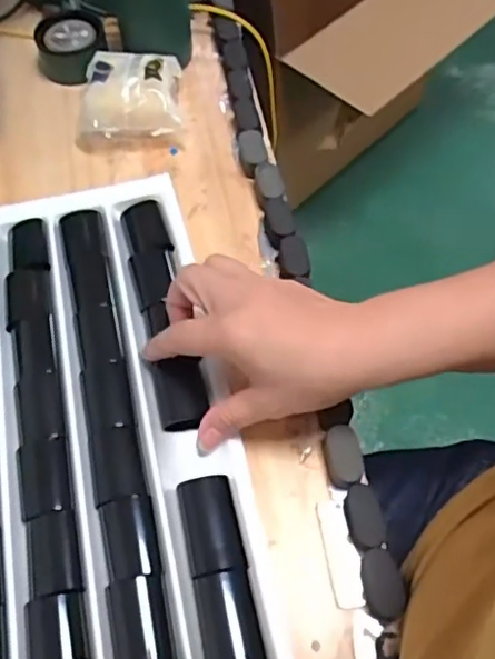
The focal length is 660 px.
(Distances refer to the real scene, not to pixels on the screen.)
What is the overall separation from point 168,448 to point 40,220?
0.702 ft

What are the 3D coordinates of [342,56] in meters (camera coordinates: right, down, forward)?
(0.210, -0.613, 1.533)

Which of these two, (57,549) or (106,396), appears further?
(106,396)

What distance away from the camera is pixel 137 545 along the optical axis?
1.224 ft

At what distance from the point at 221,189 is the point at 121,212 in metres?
0.084

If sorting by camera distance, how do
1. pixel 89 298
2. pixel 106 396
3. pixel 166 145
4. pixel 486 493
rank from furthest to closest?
pixel 166 145 → pixel 89 298 → pixel 106 396 → pixel 486 493

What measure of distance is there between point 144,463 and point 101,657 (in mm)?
114

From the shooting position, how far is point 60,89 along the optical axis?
0.619m

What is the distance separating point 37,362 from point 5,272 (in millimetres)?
86

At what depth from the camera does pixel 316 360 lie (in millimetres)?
370

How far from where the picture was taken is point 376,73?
1.590 m

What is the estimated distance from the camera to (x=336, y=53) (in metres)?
1.518

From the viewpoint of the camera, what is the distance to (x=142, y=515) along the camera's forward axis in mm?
384

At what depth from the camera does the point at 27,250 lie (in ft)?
1.614

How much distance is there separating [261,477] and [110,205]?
0.247 metres

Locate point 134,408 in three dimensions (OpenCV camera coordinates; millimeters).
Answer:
(-74, 52, 425)

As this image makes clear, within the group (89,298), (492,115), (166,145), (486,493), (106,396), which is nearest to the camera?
(486,493)

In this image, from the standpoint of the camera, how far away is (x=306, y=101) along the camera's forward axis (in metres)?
1.045

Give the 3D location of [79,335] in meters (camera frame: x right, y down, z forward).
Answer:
(-0.116, 0.004, 0.450)

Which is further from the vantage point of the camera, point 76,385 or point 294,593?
point 76,385

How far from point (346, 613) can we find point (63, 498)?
179 mm

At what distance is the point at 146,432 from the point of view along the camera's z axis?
419 millimetres

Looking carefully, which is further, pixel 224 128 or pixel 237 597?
pixel 224 128
